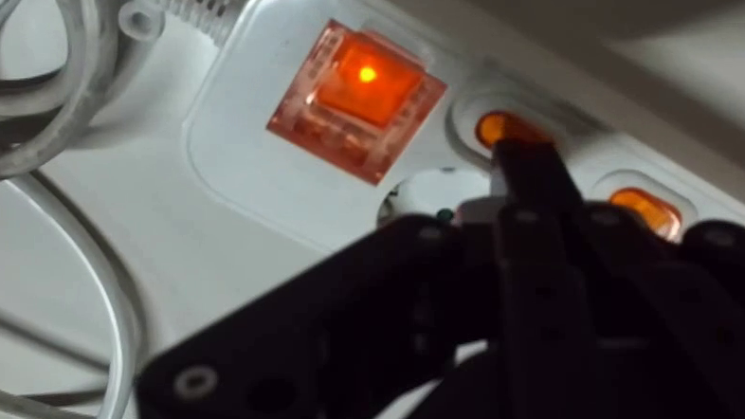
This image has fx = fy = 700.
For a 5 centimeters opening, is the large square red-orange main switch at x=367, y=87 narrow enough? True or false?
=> True
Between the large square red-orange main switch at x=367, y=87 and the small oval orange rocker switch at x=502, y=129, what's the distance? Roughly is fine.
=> Best guess: 4 centimeters.
